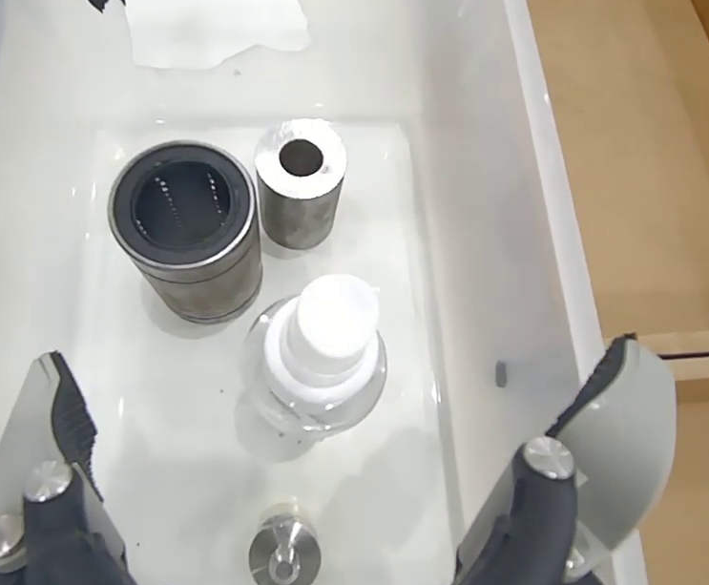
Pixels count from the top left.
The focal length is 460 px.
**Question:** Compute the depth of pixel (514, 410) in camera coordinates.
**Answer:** Around 16.1 cm.

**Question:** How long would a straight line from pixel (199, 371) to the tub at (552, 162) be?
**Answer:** ~16.5 cm

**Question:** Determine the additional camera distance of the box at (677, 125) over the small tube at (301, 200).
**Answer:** The box at (677, 125) is farther by 10.1 cm.

